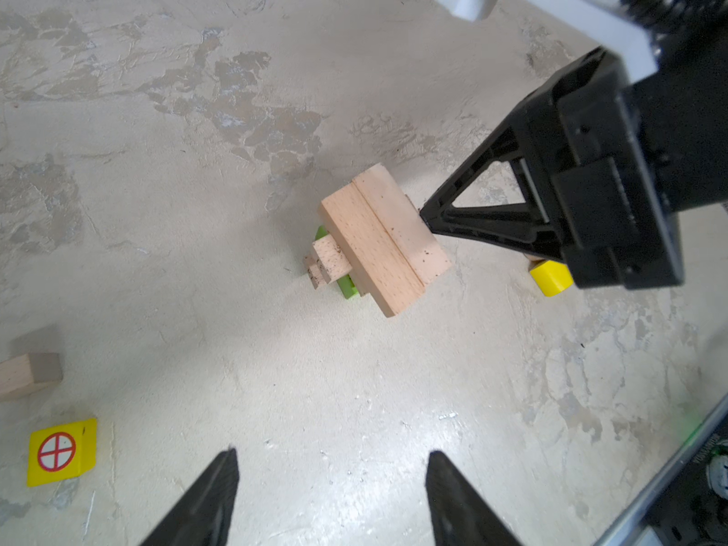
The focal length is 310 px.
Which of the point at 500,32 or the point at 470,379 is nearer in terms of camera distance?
the point at 470,379

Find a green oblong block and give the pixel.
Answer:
(346, 285)

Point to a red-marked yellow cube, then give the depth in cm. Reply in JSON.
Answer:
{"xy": [60, 452], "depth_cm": 17.9}

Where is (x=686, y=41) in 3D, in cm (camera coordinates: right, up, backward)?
(9.6, 6.5, -10.0)

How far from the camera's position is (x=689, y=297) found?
0.392 meters

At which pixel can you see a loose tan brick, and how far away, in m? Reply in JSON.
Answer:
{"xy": [14, 376], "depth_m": 0.172}

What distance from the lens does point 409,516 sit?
0.817ft

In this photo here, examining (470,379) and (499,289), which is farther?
(499,289)

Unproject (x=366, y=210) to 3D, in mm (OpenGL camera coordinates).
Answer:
(0, 35, -183)

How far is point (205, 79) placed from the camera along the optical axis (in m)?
0.284

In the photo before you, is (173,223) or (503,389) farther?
(503,389)

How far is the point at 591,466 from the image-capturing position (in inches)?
12.02

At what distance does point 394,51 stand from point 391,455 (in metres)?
0.397

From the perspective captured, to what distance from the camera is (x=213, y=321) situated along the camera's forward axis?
0.781 feet

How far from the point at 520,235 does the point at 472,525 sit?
11.7cm

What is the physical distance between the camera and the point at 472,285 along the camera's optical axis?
31.4cm

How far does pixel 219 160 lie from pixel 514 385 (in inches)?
13.22

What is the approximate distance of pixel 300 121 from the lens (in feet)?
0.994

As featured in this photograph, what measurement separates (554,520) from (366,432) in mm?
177

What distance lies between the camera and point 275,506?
223 mm
